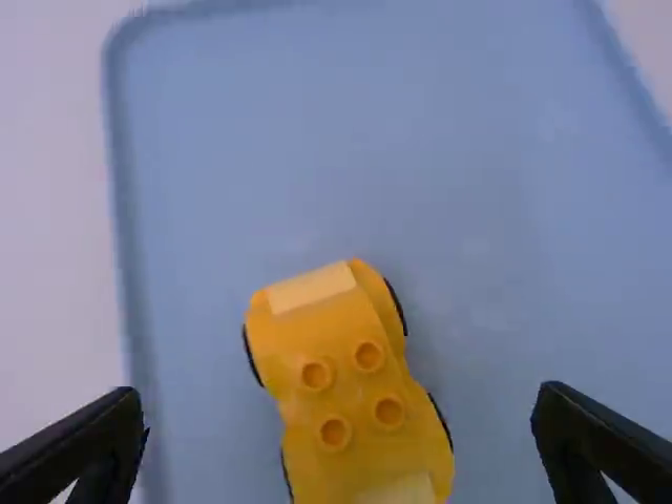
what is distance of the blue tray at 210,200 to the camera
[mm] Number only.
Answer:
203
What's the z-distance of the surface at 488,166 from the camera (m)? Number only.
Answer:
0.210
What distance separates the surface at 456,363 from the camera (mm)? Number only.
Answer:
180
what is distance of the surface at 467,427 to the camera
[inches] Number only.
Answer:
6.8
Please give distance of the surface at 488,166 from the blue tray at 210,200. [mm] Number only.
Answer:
141
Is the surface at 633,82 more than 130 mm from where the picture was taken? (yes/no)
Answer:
Yes.
